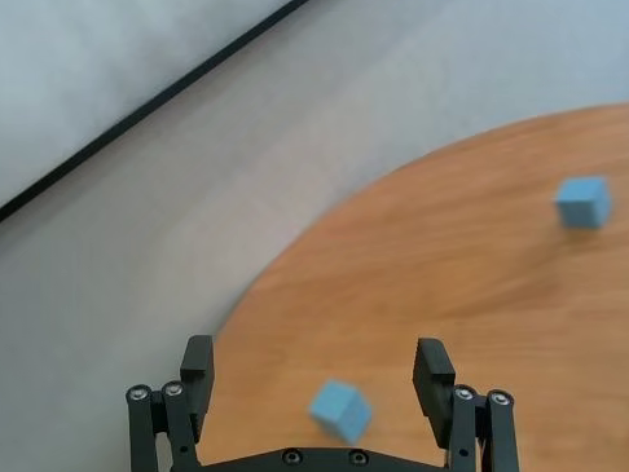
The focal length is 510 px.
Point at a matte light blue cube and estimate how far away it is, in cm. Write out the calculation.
Location: (338, 406)
Opposite edges: (317, 394), (365, 425)
Size in pixels = √((365 − 317)² + (425 − 394)²) = 57 px
Physical size ≈ 4.1 cm
Depth = focal length × physical size / size in pixels = 510 × 4.1 / 57 = 36.7 cm
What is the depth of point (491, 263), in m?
0.45
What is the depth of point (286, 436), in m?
0.41
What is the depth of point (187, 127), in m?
0.57
